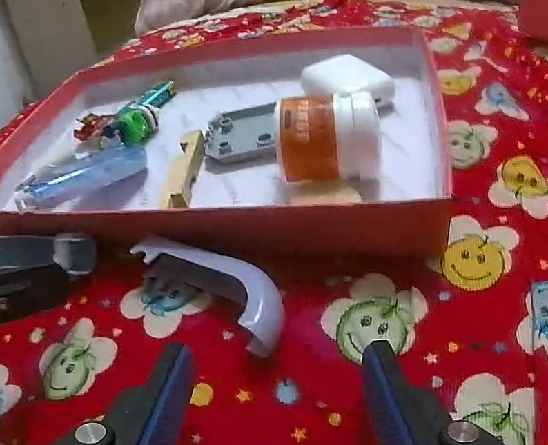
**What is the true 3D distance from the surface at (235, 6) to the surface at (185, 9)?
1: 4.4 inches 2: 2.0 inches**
1: 4.4 inches

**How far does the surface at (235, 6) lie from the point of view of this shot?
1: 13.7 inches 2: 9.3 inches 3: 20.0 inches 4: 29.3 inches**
4: 29.3 inches

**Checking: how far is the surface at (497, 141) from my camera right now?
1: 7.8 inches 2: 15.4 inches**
1: 7.8 inches

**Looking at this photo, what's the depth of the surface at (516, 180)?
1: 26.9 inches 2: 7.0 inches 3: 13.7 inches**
2: 7.0 inches

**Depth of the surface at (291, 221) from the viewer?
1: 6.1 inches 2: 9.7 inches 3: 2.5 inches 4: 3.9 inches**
1: 6.1 inches

